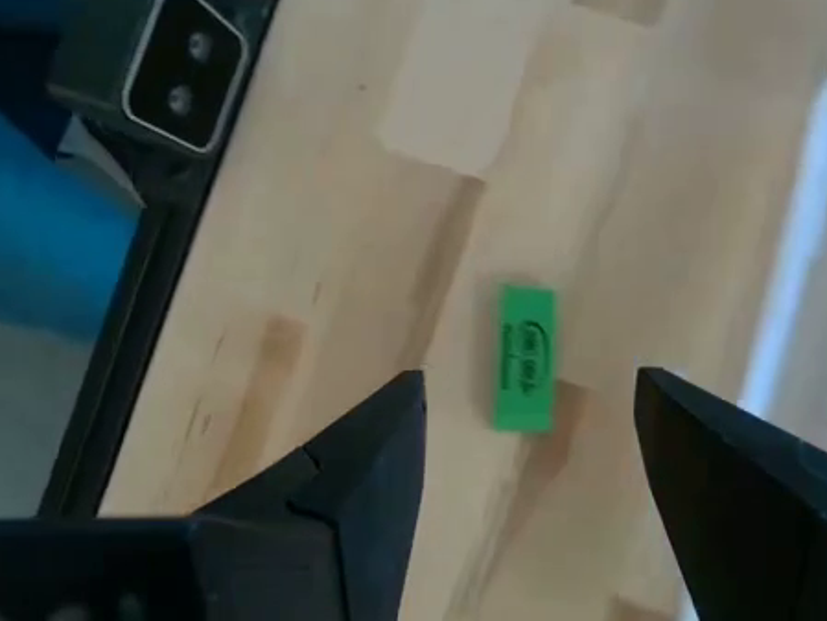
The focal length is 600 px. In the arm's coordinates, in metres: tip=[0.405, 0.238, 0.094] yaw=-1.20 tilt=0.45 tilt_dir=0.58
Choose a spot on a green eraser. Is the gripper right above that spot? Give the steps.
Green eraser: pixel (527, 374)
Spot straight below the gripper: (538, 370)
Gap right in the picture ≈ -0.004 m
Gap up in the picture ≈ -0.002 m
Picture right, in the arm's axes = (cos(yaw), sin(yaw)) = (cos(-1.20), sin(-1.20)) = (0.362, -0.932)
Picture up, in the arm's axes = (-sin(yaw), cos(yaw)) = (0.932, 0.362)
Move = gap right × picture right + gap up × picture up = -0.004 × (0.362, -0.932) + (-0.002) × (0.932, 0.362) = (-0.003, 0.003) m
Target = tip + move = (0.405, 0.238) + (-0.003, 0.003) = (0.402, 0.241) m
Length of the move = √((-0.003)² + 0.003²) = 0.004 m
Lined up (within 0.02 m)? 0.004 < 0.02, so yes
